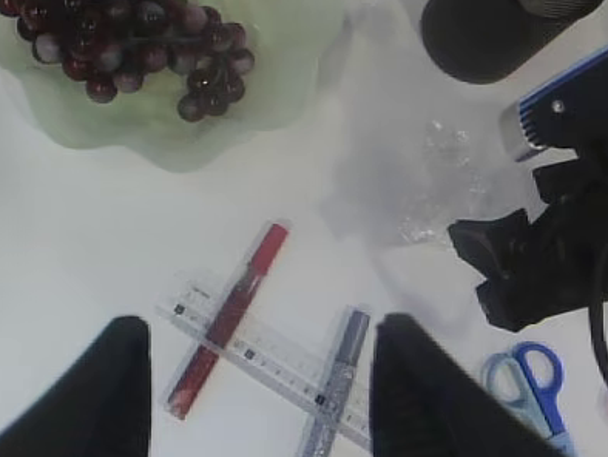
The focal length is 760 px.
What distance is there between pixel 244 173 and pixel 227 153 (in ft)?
0.057

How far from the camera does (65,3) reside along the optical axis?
0.413 meters

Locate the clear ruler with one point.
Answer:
(273,355)

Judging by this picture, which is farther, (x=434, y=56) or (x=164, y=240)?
(x=434, y=56)

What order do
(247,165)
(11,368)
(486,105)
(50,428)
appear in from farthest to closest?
(486,105)
(247,165)
(11,368)
(50,428)

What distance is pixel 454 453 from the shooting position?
0.083 metres

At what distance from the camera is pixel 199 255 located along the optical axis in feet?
1.568

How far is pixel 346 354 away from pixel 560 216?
0.572ft

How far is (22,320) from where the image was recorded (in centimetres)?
44.9

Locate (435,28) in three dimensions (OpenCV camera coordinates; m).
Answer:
(0.090, -0.137, 0.518)

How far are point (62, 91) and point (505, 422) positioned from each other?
1.282 ft

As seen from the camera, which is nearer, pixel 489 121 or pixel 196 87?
pixel 196 87

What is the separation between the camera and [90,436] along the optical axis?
0.274ft

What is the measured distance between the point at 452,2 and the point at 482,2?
31 mm

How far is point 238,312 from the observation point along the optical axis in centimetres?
47.0

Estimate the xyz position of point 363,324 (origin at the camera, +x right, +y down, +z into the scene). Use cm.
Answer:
(3.7, 6.0, 48.6)

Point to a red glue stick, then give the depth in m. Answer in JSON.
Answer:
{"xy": [226, 317], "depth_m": 0.468}

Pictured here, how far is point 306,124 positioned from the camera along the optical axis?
509 mm

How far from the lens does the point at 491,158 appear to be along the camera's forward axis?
0.532 m
